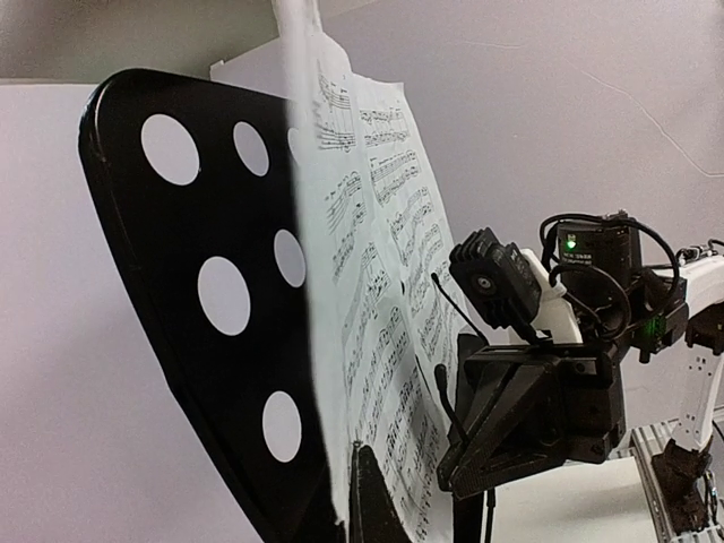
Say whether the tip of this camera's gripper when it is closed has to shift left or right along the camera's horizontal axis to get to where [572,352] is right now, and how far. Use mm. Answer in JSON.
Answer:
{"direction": "right", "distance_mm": 124}

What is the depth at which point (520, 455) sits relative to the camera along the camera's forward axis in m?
0.18

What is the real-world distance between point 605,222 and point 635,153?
44.0cm

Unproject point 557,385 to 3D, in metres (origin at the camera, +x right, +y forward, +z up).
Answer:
(0.110, 0.179, -0.064)

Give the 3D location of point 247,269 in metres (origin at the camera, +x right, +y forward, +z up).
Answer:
(-0.032, 0.118, -0.001)

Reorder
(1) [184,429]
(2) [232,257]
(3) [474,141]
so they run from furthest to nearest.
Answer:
(3) [474,141] > (1) [184,429] > (2) [232,257]

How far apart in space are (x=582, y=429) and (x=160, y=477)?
0.55 metres

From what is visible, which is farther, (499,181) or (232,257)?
(499,181)

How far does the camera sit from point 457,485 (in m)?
0.16

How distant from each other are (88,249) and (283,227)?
44.1cm

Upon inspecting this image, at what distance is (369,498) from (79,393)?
0.49 meters

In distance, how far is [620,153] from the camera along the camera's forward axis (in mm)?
518

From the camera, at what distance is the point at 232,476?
0.287 ft

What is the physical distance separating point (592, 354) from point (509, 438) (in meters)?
0.07

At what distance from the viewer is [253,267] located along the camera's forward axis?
0.396 feet

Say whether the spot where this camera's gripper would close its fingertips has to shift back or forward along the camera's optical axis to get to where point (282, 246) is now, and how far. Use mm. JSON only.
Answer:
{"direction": "forward", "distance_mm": 46}

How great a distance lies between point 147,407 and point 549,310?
529 mm

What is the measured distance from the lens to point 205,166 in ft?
0.37

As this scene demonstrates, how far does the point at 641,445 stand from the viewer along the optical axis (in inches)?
23.37

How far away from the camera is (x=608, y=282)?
221mm

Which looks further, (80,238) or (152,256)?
(80,238)

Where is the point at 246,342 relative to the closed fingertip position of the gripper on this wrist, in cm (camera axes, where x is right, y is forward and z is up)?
(-3.0, 1.4, 3.0)

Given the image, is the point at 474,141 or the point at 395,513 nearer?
the point at 395,513

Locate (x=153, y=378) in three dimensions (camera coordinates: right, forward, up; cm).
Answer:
(-29.3, 50.4, -16.8)

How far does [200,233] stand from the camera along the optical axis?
103mm

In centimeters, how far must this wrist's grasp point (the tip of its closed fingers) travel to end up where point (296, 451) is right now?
2.6

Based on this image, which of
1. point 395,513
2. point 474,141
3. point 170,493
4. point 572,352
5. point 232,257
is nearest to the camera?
point 395,513
